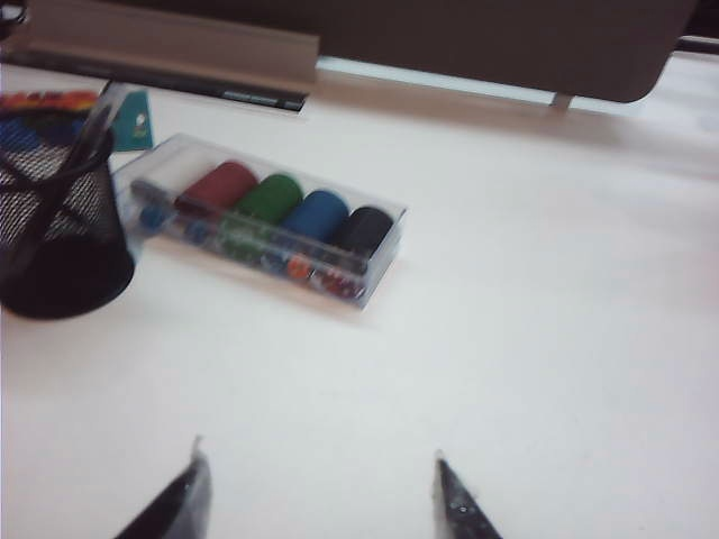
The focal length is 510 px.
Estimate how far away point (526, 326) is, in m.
0.36
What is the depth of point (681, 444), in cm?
29.8
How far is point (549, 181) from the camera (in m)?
0.52
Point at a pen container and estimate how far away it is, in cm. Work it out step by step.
Location: (65, 261)
Edges: (66, 111), (66, 316)
Span in pixels = 316 − 111 = 205 px
Physical span ≈ 12.7 cm
Distance = focal length × physical span ÷ span in pixels = 510 × 12.7 ÷ 205 = 31.6 cm
